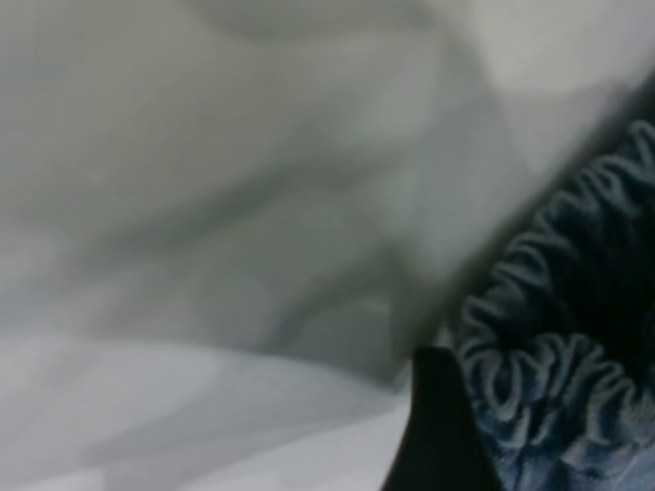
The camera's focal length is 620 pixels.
Of the waistband at pixel (553, 368) and the spot at (406, 145), the shallower in depth is the spot at (406, 145).
From the camera's viewpoint, the farther of the spot at (557, 182) and the spot at (321, 61) is the spot at (557, 182).
The estimated depth of the spot at (95, 408) from the camera is 9 centimetres.
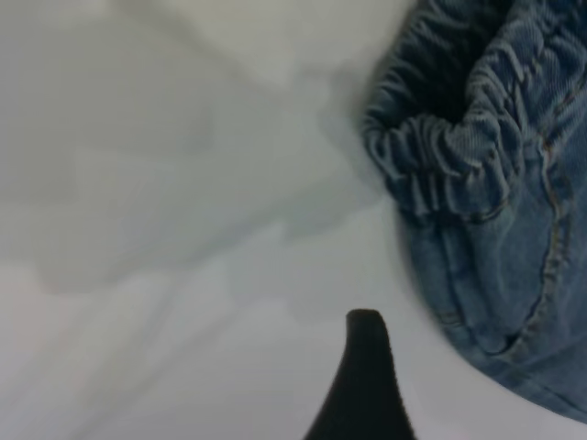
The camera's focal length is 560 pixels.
Of the spot at (266, 291) and the waistband at pixel (440, 156), the shallower in depth is the waistband at pixel (440, 156).
From the camera's viewpoint, the farther of the spot at (52, 121) and the spot at (539, 363) is the spot at (539, 363).
The estimated depth of the spot at (321, 175) from the camera is 18 centimetres.
